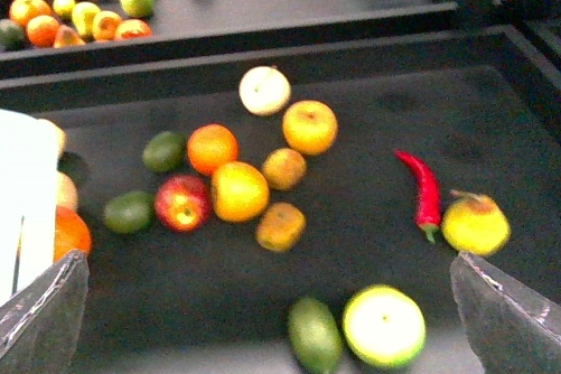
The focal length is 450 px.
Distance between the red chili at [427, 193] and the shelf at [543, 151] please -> about 9.1 inches
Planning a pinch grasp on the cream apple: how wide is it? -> about 3.6 inches
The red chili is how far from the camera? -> about 24.5 inches
